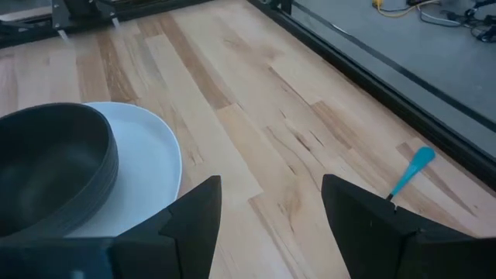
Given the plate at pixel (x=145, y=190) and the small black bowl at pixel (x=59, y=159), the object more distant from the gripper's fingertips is the small black bowl.
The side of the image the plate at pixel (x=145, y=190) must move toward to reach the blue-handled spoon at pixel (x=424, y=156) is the right.
